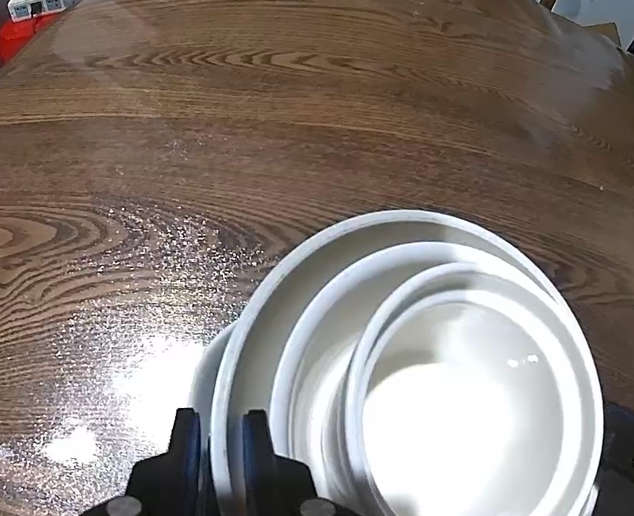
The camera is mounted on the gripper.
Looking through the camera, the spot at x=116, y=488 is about 0.144 m away.
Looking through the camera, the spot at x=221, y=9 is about 0.308 m away.
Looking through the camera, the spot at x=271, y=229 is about 0.215 m away.
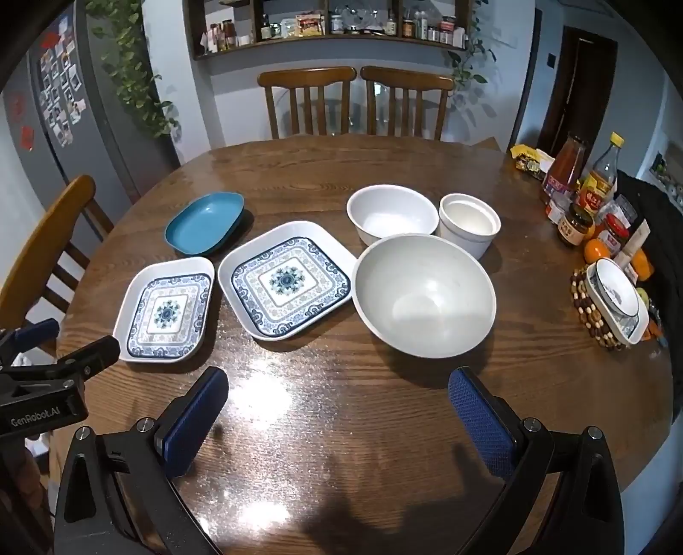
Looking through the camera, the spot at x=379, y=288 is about 0.259 m away.
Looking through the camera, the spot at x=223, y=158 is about 0.513 m away.
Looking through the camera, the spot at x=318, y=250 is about 0.323 m away.
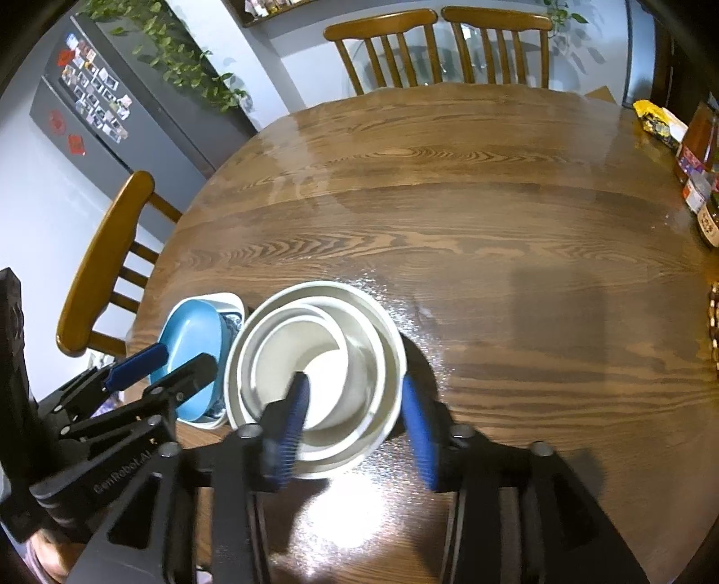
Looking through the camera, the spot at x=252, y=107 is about 1.007 m away.
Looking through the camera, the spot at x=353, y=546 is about 0.158 m away.
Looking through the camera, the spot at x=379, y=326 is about 0.173 m away.
